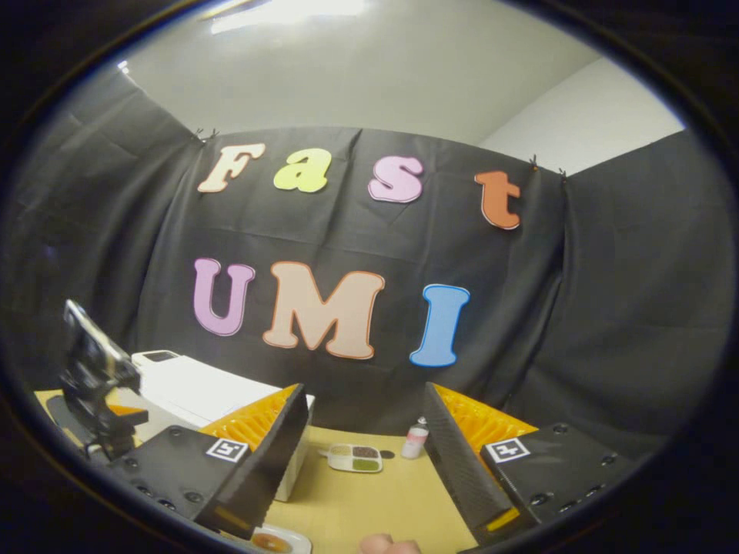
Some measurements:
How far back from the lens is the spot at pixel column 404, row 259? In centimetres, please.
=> The camera is 78.1cm from the spot at pixel column 404, row 259.
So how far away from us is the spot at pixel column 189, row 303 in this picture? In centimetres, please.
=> Around 78.5cm.
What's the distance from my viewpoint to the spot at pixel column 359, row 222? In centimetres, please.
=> Roughly 80.4cm.
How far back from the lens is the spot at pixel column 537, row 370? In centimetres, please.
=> Roughly 66.0cm from the viewpoint.
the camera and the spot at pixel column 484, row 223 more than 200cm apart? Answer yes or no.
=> No
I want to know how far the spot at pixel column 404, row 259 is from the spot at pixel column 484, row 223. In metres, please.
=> Close to 0.334m.
